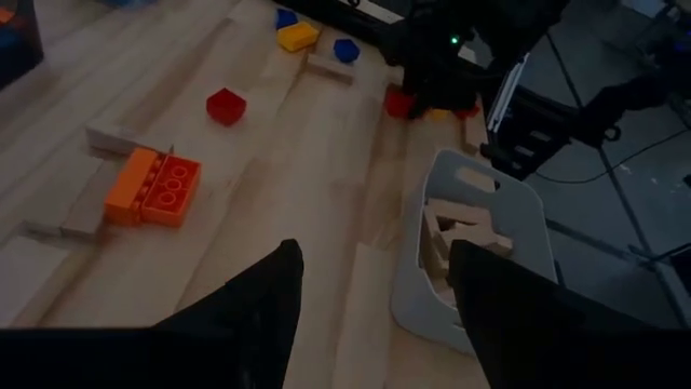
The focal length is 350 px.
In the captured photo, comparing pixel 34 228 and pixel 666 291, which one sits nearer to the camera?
pixel 34 228

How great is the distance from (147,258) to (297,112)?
262 mm

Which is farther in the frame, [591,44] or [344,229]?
[591,44]

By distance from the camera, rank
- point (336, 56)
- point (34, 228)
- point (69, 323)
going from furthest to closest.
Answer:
point (336, 56), point (34, 228), point (69, 323)

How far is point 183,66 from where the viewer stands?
44.6cm

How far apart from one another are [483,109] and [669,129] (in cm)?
432.4

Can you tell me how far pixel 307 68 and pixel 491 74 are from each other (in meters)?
0.355

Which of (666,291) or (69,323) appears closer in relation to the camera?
(69,323)

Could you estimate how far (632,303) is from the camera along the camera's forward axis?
1861 mm

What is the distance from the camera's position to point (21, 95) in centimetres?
34.1

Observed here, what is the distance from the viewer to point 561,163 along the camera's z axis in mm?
2477

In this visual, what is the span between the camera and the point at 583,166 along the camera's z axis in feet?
8.368

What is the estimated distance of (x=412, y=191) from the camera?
1.495 feet

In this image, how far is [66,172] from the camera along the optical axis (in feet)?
0.975

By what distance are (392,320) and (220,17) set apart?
50.4cm

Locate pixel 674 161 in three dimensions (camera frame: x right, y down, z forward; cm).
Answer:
(298.3, -32.8, 316.0)

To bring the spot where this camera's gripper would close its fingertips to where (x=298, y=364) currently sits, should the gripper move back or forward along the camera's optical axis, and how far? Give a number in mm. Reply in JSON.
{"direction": "forward", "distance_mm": 177}

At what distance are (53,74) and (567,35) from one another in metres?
5.228

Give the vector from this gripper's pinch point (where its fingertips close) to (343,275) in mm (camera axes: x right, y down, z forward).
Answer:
(-14, 58, 240)

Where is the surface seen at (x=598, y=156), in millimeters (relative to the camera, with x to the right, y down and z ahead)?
(1990, -328, 2745)

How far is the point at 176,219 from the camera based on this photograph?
12.05 inches

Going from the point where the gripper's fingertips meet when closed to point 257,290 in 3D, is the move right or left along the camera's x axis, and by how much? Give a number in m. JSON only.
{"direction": "left", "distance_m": 0.028}

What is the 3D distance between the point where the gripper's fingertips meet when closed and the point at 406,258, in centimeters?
24.4

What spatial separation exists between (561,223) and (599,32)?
393.4 cm

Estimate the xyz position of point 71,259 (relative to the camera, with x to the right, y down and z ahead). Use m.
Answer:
(-0.218, 0.049, 0.272)

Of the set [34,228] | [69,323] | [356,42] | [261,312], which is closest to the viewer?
[261,312]

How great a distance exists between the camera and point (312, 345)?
299 mm
